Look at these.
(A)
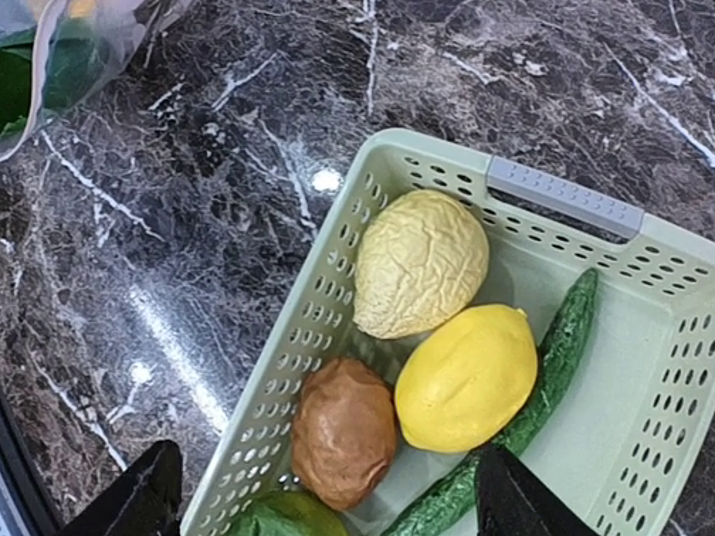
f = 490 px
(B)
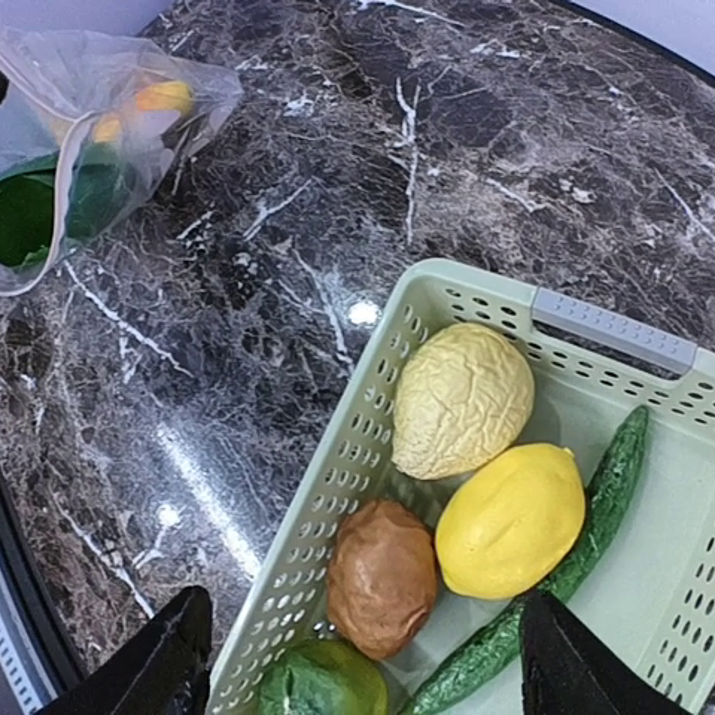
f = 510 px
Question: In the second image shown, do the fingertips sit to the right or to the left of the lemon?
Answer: left

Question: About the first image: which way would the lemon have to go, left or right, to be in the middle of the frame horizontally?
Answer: left

